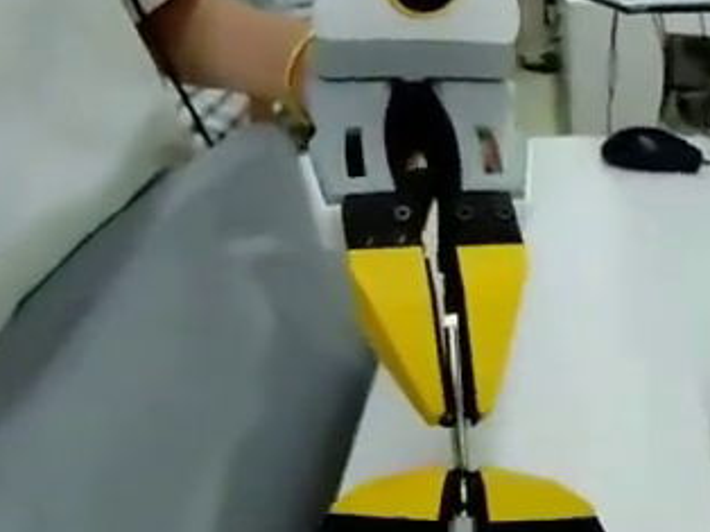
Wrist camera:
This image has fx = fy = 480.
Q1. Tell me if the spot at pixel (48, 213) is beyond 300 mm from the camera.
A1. No

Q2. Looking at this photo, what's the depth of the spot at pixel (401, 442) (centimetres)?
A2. Maybe 25.3 cm.

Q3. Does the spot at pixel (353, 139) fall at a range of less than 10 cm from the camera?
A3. No

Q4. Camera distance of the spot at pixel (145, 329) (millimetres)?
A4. I'd estimate 227 mm.

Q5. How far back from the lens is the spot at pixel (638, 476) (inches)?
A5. About 7.6 in.

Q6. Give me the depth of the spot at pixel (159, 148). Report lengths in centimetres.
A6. It's roughly 26.0 cm from the lens.

